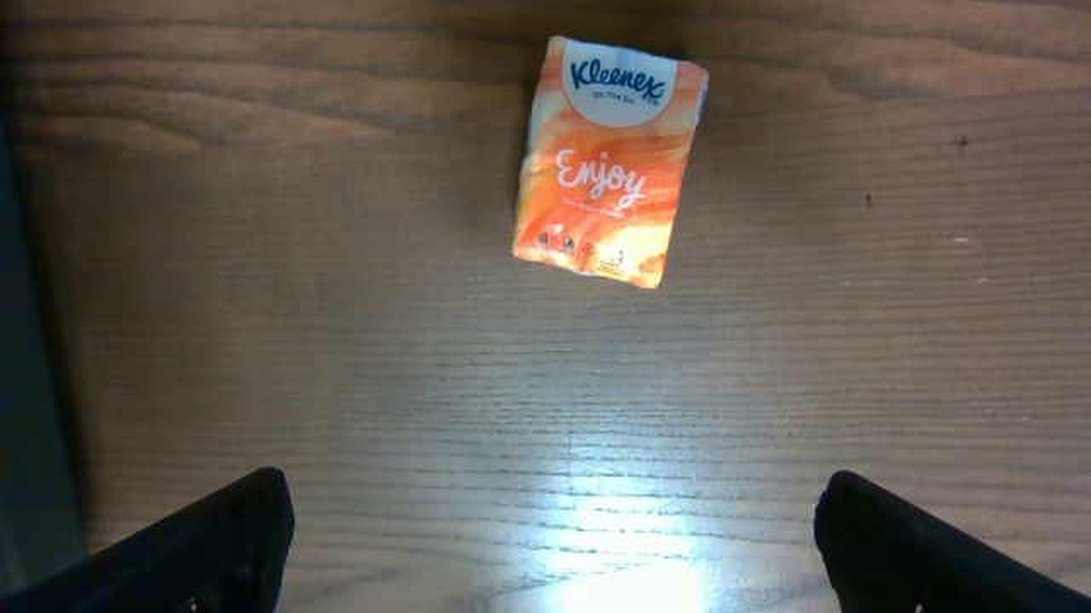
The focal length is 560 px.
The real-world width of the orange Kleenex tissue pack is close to five centimetres.
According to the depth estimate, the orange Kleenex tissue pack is eighteen centimetres from the camera.
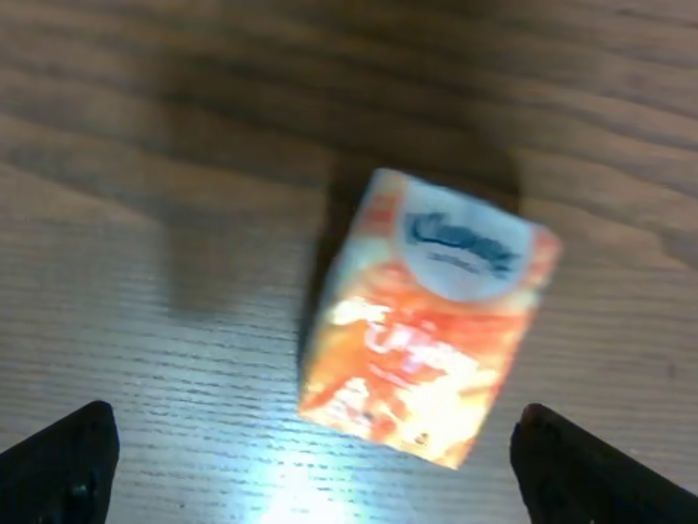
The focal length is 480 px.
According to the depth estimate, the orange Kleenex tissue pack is twelve centimetres from the camera.
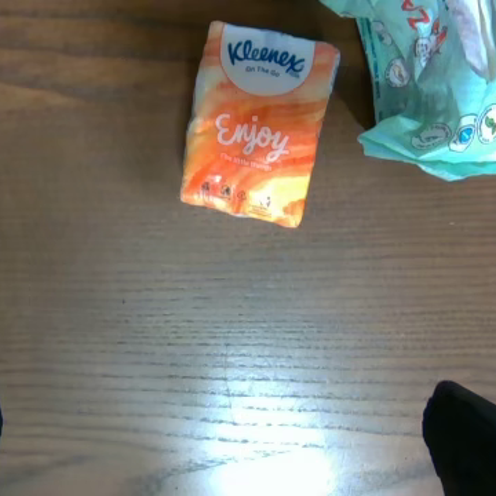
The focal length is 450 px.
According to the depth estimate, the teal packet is sixteen centimetres from the camera.
